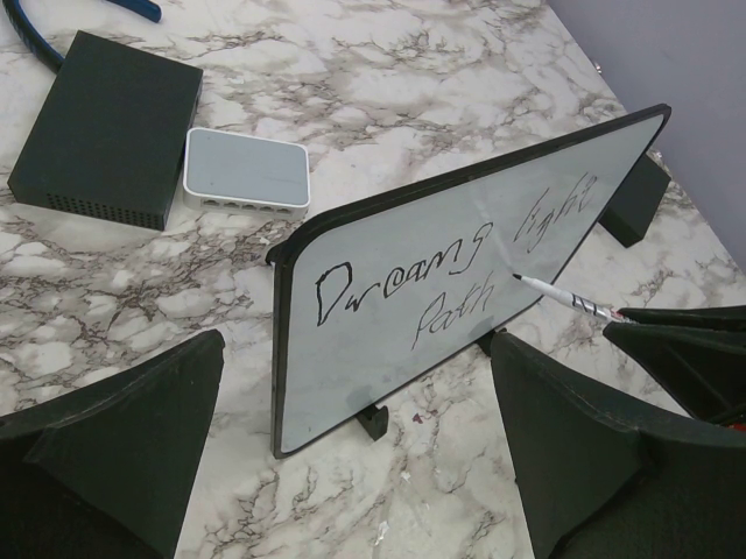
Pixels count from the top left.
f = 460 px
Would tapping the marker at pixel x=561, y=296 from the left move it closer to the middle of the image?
no
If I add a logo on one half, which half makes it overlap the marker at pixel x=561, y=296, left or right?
right
